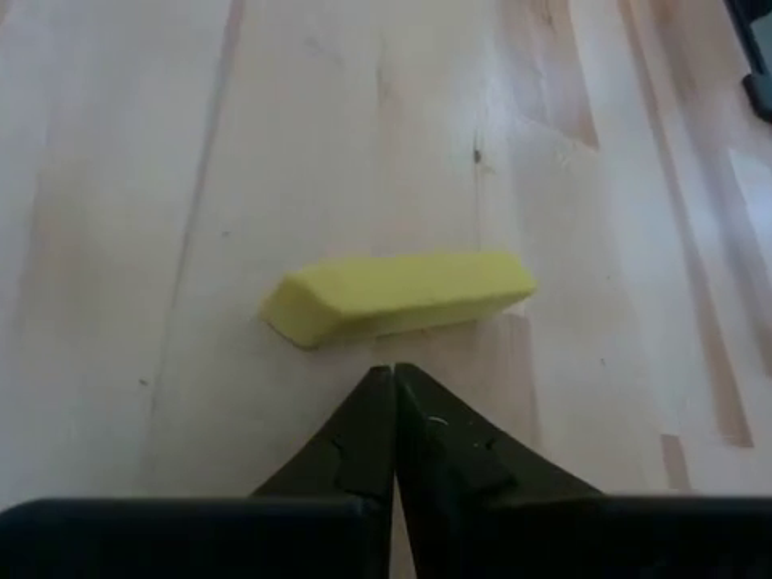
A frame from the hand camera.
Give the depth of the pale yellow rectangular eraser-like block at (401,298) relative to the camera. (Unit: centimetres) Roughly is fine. Approximately 10 cm.
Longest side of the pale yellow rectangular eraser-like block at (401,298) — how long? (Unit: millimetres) I make the pale yellow rectangular eraser-like block at (401,298) about 65 mm.
